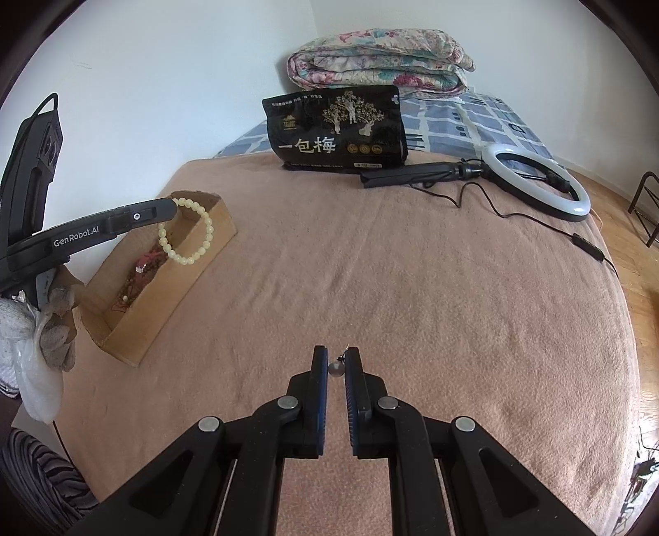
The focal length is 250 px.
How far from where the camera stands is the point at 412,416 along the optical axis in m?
0.066

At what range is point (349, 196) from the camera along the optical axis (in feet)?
1.193

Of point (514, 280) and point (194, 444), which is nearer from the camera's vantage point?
point (194, 444)

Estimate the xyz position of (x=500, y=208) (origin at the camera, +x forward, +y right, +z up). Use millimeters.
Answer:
(308, 254, 117)

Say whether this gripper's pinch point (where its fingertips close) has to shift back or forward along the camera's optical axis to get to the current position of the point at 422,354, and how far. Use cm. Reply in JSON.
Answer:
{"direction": "forward", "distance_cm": 8.0}

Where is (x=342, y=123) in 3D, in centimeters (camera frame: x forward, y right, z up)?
(33.9, 1.7, 25.5)

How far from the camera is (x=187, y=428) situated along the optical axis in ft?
0.637

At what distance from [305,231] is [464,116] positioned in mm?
725

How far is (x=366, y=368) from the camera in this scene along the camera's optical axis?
0.690 ft

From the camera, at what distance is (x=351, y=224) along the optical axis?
1.064 feet

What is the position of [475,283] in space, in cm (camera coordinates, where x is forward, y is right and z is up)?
(24.3, 15.5, 0.4)

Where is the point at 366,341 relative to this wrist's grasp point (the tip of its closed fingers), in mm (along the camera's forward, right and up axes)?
(98, 31, -14)

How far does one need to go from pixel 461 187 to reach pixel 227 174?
46.6 cm

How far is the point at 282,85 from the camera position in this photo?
2.747 ft

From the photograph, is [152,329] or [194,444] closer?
[194,444]

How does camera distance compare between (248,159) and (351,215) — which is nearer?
(351,215)

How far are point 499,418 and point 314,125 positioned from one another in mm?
460

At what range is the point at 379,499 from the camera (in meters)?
0.143

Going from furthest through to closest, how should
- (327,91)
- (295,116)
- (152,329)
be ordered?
(295,116), (327,91), (152,329)

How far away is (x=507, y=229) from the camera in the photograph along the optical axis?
281mm

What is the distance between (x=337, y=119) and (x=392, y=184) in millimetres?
136

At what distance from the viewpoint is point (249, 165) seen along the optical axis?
0.489 metres

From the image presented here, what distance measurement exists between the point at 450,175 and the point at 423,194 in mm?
68

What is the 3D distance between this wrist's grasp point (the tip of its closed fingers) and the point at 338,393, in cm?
9.1

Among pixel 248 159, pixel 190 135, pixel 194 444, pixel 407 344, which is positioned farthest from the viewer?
pixel 190 135

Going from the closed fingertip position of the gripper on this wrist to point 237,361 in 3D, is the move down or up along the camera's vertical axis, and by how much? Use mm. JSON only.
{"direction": "down", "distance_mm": 38}

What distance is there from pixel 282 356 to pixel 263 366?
2.1 cm
